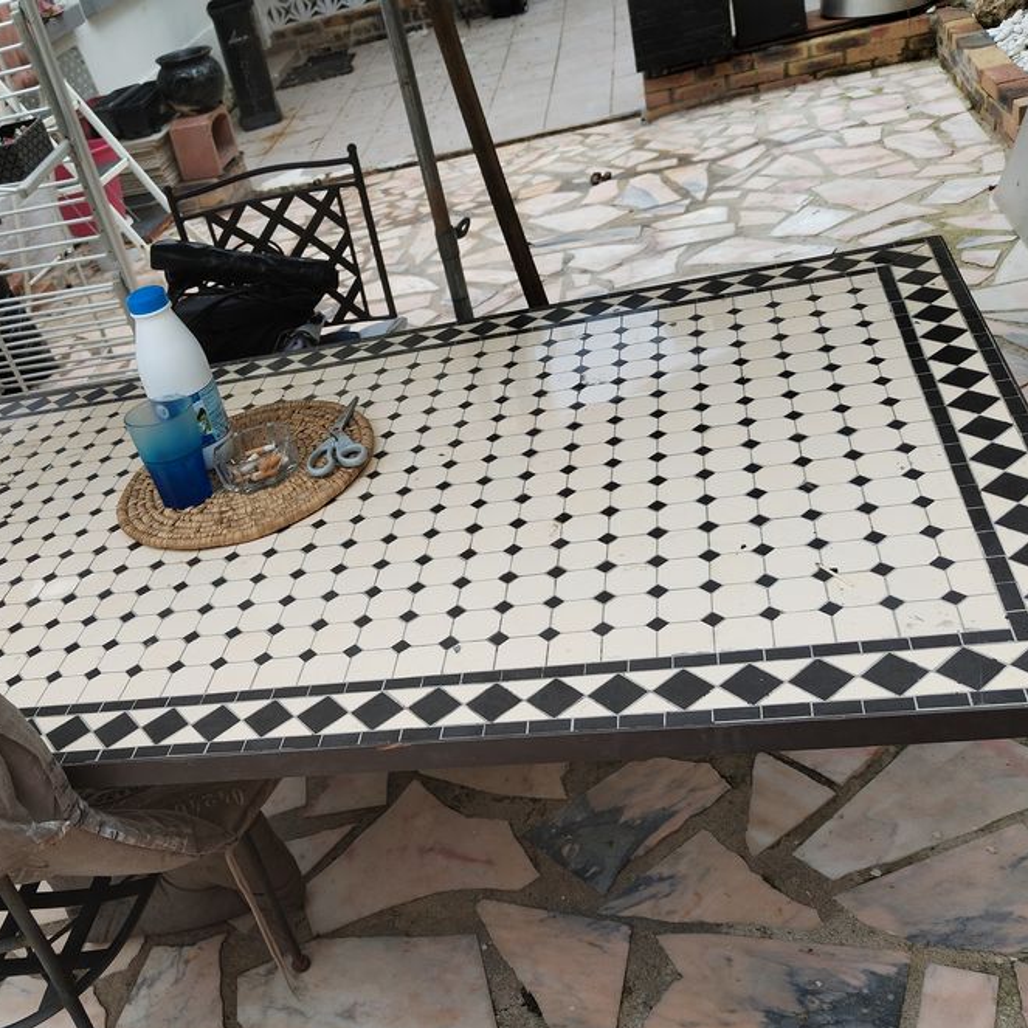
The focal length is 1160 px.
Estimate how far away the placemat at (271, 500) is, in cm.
150.1
